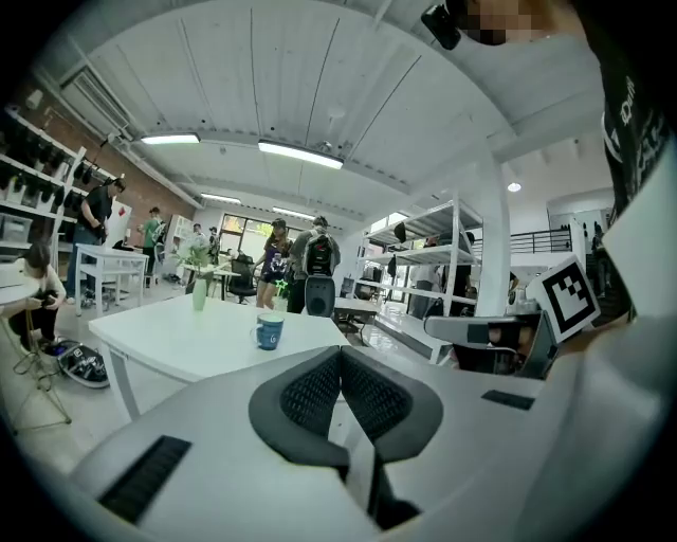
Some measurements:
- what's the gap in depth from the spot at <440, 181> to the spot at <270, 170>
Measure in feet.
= 3.4
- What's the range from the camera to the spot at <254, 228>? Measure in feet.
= 17.7
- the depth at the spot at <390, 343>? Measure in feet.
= 9.1
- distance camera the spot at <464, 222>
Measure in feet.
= 5.6
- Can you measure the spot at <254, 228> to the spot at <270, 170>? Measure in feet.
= 8.5
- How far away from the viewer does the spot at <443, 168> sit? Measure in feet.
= 7.4
